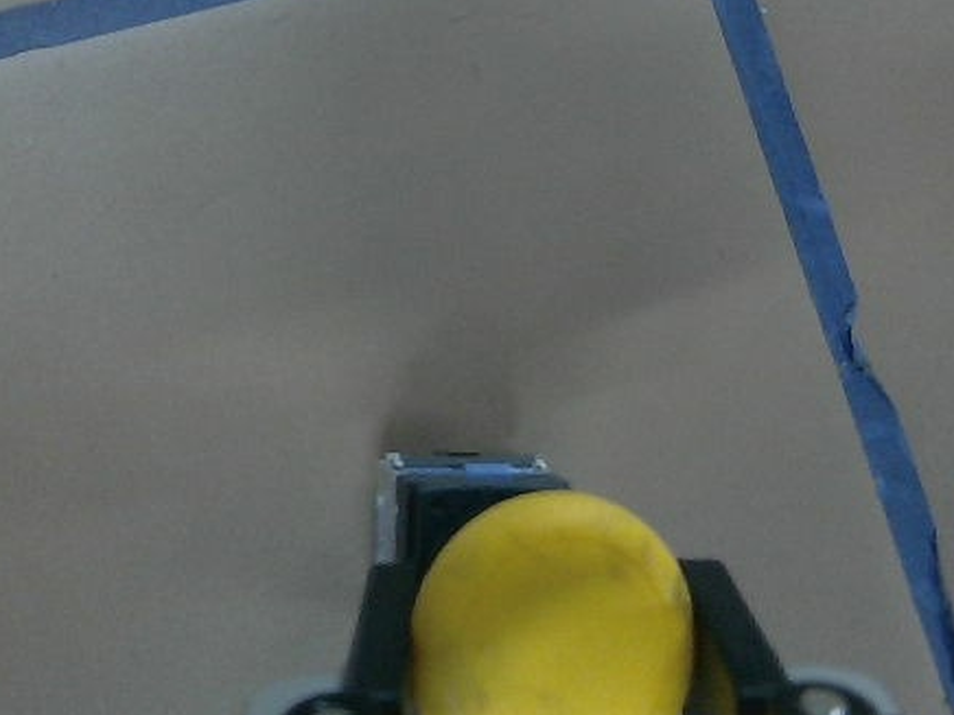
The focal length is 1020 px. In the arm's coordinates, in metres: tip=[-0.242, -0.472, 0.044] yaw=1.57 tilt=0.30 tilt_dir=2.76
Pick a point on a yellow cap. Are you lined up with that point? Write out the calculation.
Yellow cap: at (548, 663)
Going straight down, the gripper lands at: (545, 626)
Error right in the picture ≈ -0.004 m
Error up in the picture ≈ 0.000 m
Picture right, in the arm's axes = (cos(yaw), sin(yaw)) = (cos(1.57), sin(1.57)) = (0.001, 1.000)
Picture up, in the arm's axes = (-sin(yaw), cos(yaw)) = (-1.000, 0.001)
Move = error right × picture right + error up × picture up = -0.004 × (0.001, 1.000) + 0.000 × (-1.000, 0.001) = (0.000, -0.004) m
New position = tip + move = (-0.242, -0.472) + (0.000, -0.004) = (-0.242, -0.476) m
Length of the move = √(0.000² + (-0.004)²) = 0.004 m
Lined up (within 0.02 m)? 0.004 < 0.02, so yes
